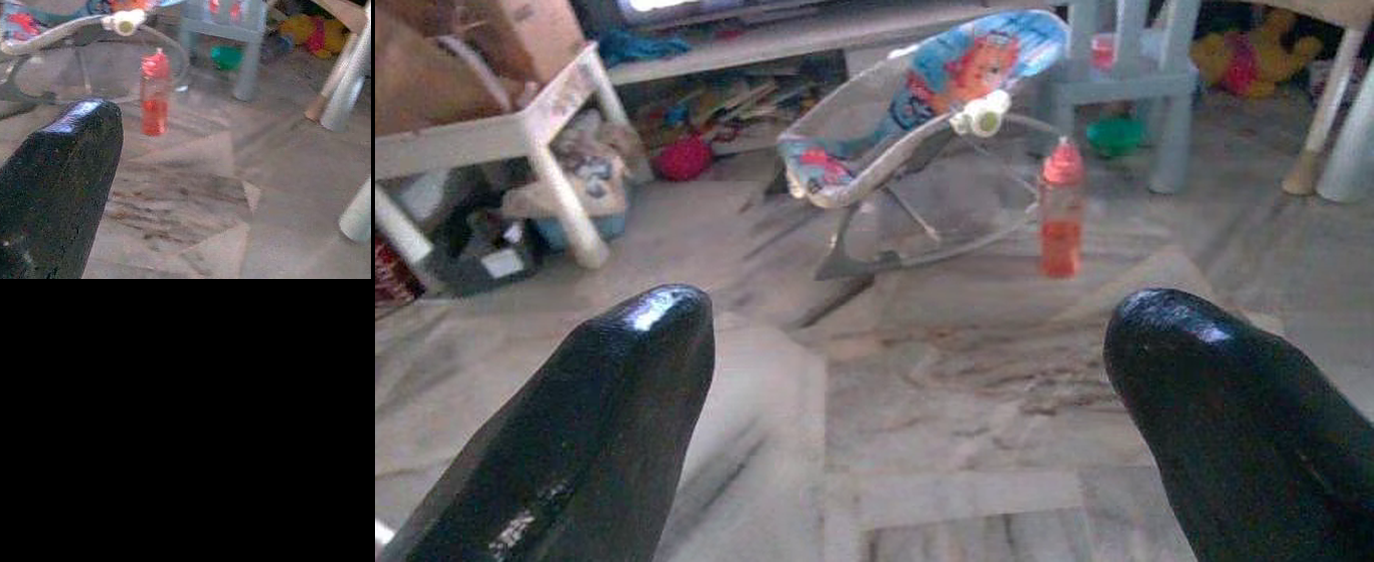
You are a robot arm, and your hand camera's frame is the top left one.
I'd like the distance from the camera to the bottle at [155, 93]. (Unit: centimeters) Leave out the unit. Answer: 117
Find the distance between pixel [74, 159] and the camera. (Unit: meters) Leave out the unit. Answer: 0.08
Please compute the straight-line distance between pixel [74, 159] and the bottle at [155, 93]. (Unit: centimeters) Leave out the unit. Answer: 110
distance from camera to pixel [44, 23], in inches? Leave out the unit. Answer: 55
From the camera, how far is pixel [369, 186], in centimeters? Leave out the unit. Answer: 96
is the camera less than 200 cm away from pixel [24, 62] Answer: Yes
